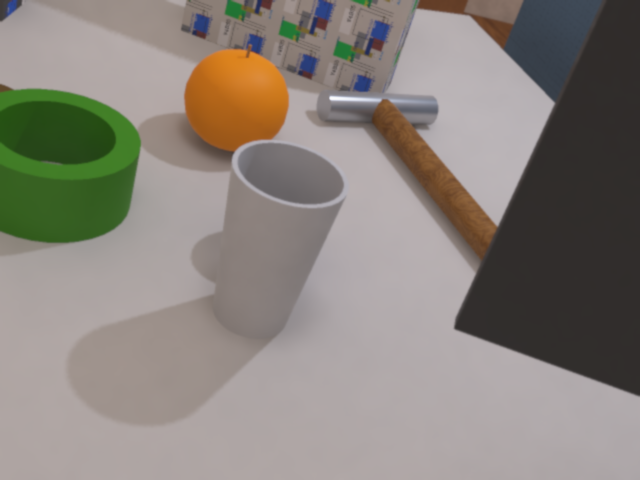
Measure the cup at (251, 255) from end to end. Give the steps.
Real size: about 11.7 cm
Edges: (220, 323), (303, 146)
Size in pixels = sqrt((303 - 220)^2 + (323 - 146)^2) = 195 px
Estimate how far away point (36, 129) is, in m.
0.62
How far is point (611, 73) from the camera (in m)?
0.33
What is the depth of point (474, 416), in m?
0.55
